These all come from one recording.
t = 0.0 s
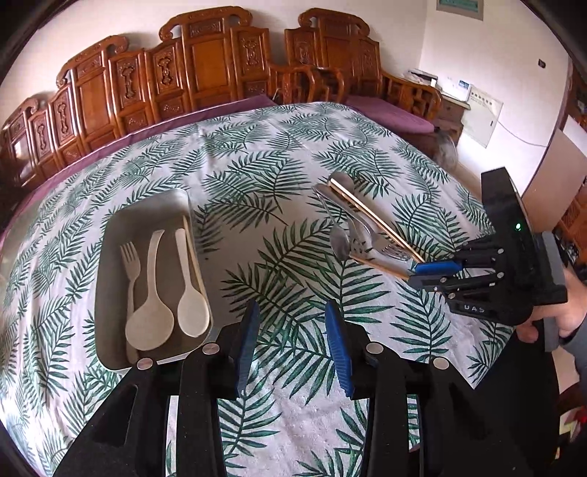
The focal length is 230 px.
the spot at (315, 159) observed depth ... 15.8 in
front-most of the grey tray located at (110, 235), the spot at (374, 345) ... the spot at (374, 345)
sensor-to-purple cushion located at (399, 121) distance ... 34.9 in
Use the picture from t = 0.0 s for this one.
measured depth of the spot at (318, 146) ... 17.3 in
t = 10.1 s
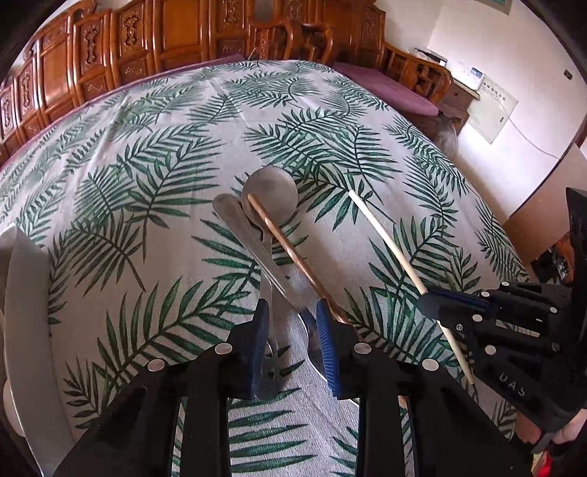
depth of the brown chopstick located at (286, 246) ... 6.0 in
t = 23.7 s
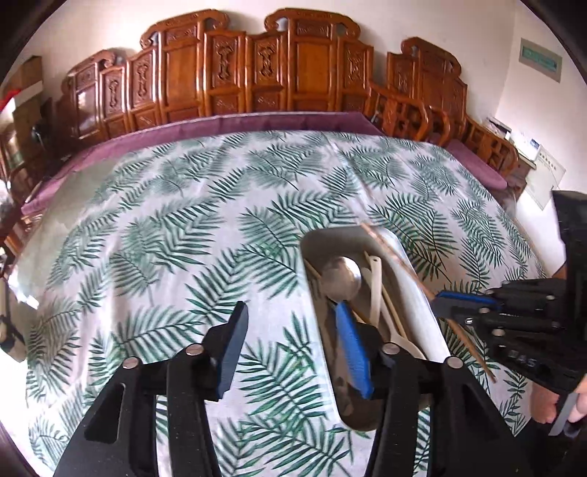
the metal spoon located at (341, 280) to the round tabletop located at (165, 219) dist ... 11.4 in
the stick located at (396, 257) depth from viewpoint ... 9.9 in
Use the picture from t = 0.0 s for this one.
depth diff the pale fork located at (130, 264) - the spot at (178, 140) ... -9.6 in
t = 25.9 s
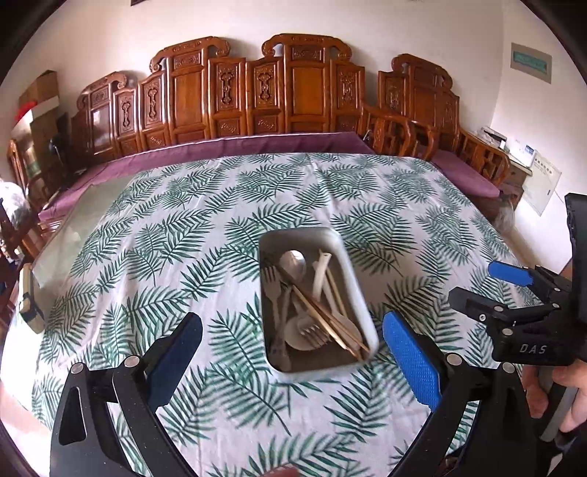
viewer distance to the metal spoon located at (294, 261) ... 12.6 in
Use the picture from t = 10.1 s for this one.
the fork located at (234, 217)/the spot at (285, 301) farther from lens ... the fork located at (234, 217)
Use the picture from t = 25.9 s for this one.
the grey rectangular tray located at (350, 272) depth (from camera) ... 11.4 in
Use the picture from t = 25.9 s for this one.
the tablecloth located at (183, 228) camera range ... 16.6 in
